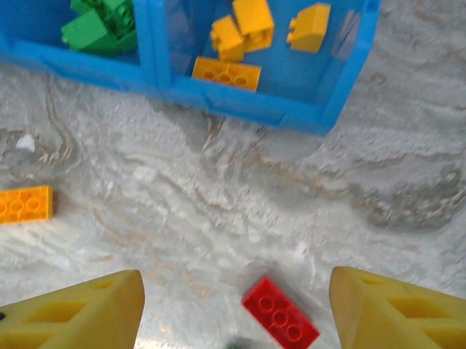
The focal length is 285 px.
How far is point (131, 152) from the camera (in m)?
0.291
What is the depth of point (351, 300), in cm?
7.7
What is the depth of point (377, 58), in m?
0.298
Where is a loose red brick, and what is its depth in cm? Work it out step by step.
Position in the image: (280, 320)
Edges: (267, 330), (293, 303)
Apparent span = √((293 − 267)² + (330 − 303)²) = 37 px
True span ≈ 3.3 cm
Distance = focal length × true span / apparent span = 285 × 3.3 / 37 = 25.4 cm
